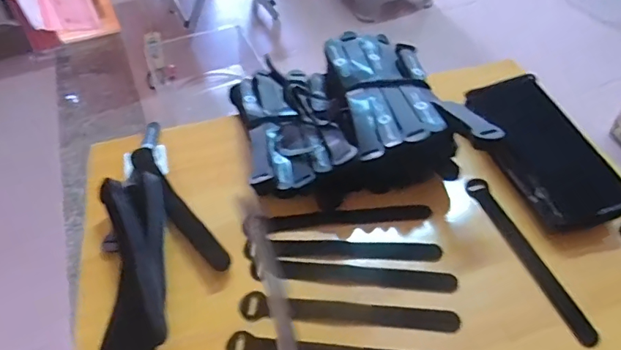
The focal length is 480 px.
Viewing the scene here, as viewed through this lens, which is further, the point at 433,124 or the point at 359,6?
the point at 359,6

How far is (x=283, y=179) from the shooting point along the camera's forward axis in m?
0.513

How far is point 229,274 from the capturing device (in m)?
0.467

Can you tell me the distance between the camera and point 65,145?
135.0 cm

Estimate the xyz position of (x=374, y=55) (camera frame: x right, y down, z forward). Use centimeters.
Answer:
(7.9, -14.7, 58.6)

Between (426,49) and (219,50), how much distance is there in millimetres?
772

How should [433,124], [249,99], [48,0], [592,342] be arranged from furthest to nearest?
[48,0] > [249,99] > [433,124] > [592,342]

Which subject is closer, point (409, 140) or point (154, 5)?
point (409, 140)

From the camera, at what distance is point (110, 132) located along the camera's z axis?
55.17 inches

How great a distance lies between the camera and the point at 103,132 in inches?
55.10

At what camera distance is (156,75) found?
4.847 feet

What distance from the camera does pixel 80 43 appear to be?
174.3cm

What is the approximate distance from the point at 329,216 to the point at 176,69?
1154 mm

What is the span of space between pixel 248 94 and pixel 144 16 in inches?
56.10

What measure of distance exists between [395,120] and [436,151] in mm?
59

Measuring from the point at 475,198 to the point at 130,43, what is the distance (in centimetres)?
144.5

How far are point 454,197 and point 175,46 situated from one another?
1332mm

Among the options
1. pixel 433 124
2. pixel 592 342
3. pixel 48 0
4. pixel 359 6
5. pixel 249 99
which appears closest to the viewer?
pixel 592 342

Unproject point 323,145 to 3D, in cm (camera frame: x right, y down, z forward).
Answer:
(1.4, -3.2, 52.0)

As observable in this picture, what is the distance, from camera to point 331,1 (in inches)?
74.24

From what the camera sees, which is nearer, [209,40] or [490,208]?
[490,208]

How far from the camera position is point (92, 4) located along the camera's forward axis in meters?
1.564

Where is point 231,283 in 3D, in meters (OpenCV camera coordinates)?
(-0.076, 0.104, 0.461)
